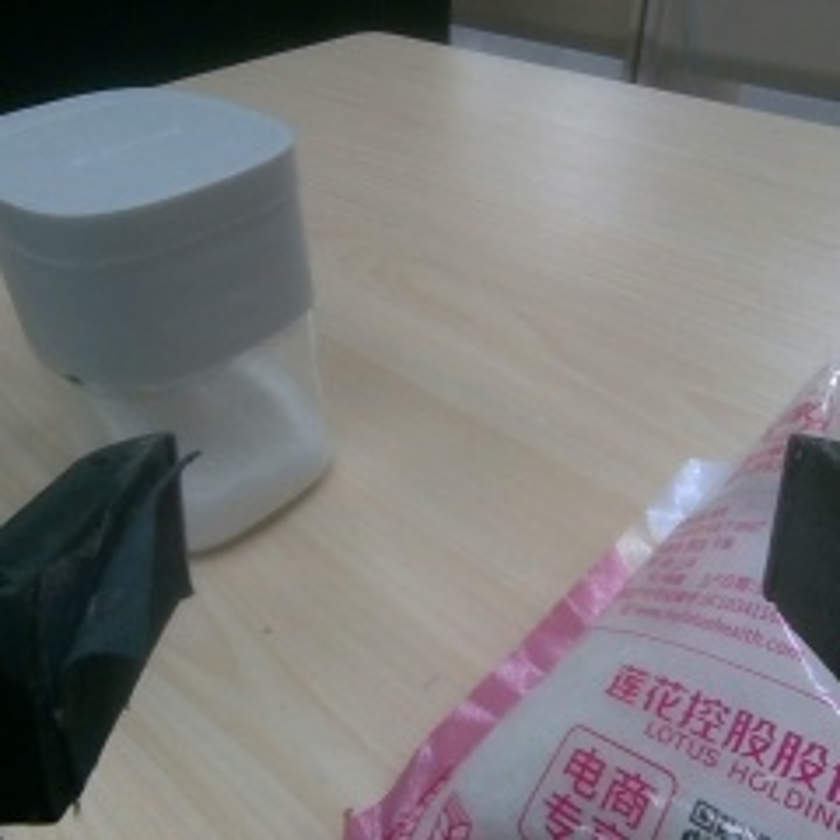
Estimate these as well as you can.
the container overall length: 135 mm
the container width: 74 mm
